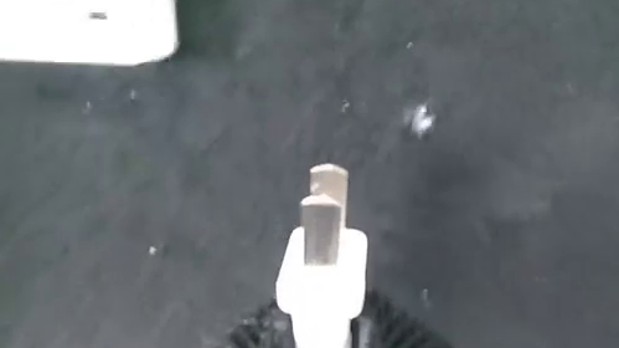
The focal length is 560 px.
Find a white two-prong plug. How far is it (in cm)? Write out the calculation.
Pixel: (325, 260)
Edges: (277, 287), (363, 300)
Size in pixels = √((363 - 277)² + (300 - 287)²) = 87 px
True size ≈ 1.8 cm
Distance from the camera = focal length · true size / size in pixels = 560 · 1.8 / 87 = 11.6 cm
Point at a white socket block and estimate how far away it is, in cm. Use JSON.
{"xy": [75, 4], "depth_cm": 10.9}
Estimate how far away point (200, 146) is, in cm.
14.0
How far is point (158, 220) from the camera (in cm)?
14.7
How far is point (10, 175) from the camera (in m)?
0.141
